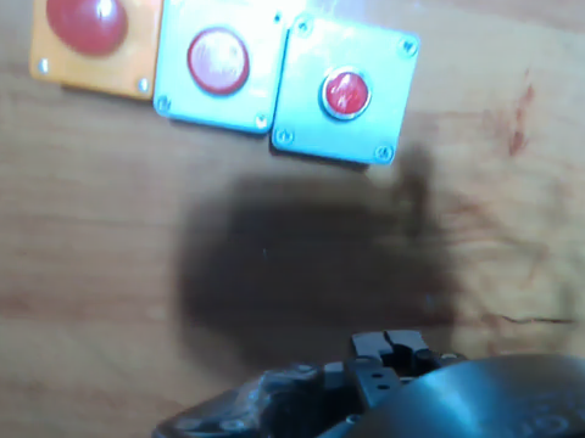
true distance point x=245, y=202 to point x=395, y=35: 16.8 centimeters
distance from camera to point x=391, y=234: 42.8 centimeters
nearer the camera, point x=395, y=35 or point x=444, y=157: Point x=395, y=35
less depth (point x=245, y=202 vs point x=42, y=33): Point x=42, y=33
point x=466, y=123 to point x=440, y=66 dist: 4.6 centimeters
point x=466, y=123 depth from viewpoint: 41.1 centimeters
